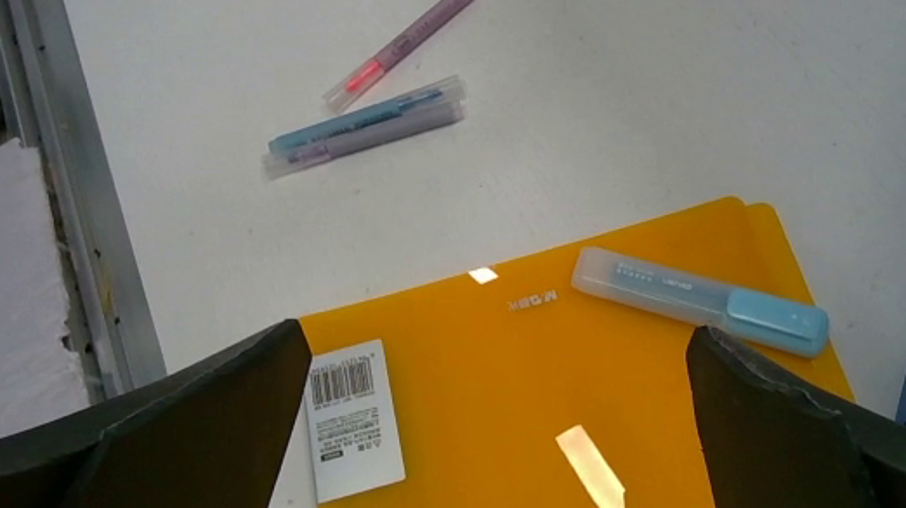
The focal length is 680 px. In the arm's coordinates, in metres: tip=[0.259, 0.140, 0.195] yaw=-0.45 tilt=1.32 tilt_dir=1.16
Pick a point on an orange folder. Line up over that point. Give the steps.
Orange folder: pixel (542, 482)
Where the gripper would land: (564, 464)
Gap right in the picture ≈ -0.010 m
Gap up in the picture ≈ -0.008 m
Picture right, in the arm's axes = (cos(yaw), sin(yaw)) = (cos(-0.45), sin(-0.45)) = (0.900, -0.435)
Picture up, in the arm's axes = (-sin(yaw), cos(yaw)) = (0.435, 0.900)
Move = gap right × picture right + gap up × picture up = -0.010 × (0.900, -0.435) + (-0.008) × (0.435, 0.900) = (-0.012, -0.003) m
Goal = tip + move = (0.259, 0.140) + (-0.012, -0.003) = (0.247, 0.137) m
Length of the move = √((-0.012)² + (-0.003)²) = 0.012 m
Lined up before the move (within 0.02 m)? 0.012 < 0.02, so yes
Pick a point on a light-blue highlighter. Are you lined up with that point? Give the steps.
Light-blue highlighter: pixel (698, 299)
Where the gripper would land: (564, 464)
Gap right in the picture ≈ 0.064 m
Gap up in the picture ≈ 0.071 m
Picture right, in the arm's axes = (cos(yaw), sin(yaw)) = (cos(-0.45), sin(-0.45)) = (0.900, -0.435)
Picture up, in the arm's axes = (-sin(yaw), cos(yaw)) = (0.435, 0.900)
Move = gap right × picture right + gap up × picture up = 0.064 × (0.900, -0.435) + 0.071 × (0.435, 0.900) = (0.088, 0.036) m
Goal = tip + move = (0.259, 0.140) + (0.088, 0.036) = (0.347, 0.176) m
Length of the move = √(0.088² + 0.036²) = 0.095 m
Lined up (within 0.02 m)? 0.095 ≥ 0.02, so no
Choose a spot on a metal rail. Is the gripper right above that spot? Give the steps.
Metal rail: pixel (56, 136)
Where the gripper would land: (564, 464)
Gap right in the picture ≈ -0.344 m
Gap up in the picture ≈ 0.222 m
Picture right, in the arm's axes = (cos(yaw), sin(yaw)) = (cos(-0.45), sin(-0.45)) = (0.900, -0.435)
Picture up, in the arm's axes = (-sin(yaw), cos(yaw)) = (0.435, 0.900)
Move = gap right × picture right + gap up × picture up = -0.344 × (0.900, -0.435) + 0.222 × (0.435, 0.900) = (-0.213, 0.349) m
Goal = tip + move = (0.259, 0.140) + (-0.213, 0.349) = (0.046, 0.489) m
Length of the move = √((-0.213)² + 0.349²) = 0.409 m
Lined up (within 0.02 m)? 0.409 ≥ 0.02, so no
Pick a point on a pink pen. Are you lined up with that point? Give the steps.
Pink pen: pixel (403, 40)
Where the gripper would land: (564, 464)
Gap right in the picture ≈ -0.096 m
Gap up in the picture ≈ 0.254 m
Picture right, in the arm's axes = (cos(yaw), sin(yaw)) = (cos(-0.45), sin(-0.45)) = (0.900, -0.435)
Picture up, in the arm's axes = (-sin(yaw), cos(yaw)) = (0.435, 0.900)
Move = gap right × picture right + gap up × picture up = -0.096 × (0.900, -0.435) + 0.254 × (0.435, 0.900) = (0.024, 0.270) m
Goal = tip + move = (0.259, 0.140) + (0.024, 0.270) = (0.283, 0.410) m
Length of the move = √(0.024² + 0.270²) = 0.271 m
Lined up (within 0.02 m)? 0.271 ≥ 0.02, so no
